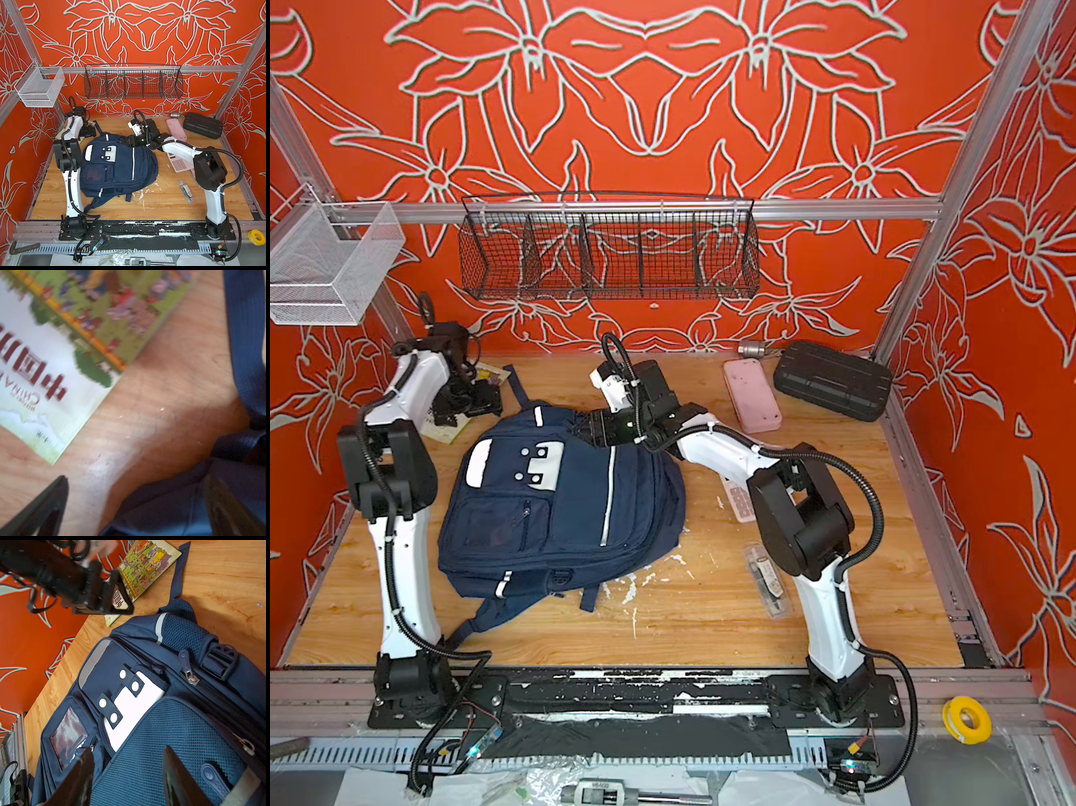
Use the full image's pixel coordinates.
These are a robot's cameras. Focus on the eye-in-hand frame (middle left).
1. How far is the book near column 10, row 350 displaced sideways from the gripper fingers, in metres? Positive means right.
-0.097
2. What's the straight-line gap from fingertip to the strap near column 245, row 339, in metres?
0.132
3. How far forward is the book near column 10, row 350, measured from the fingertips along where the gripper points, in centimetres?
6.2
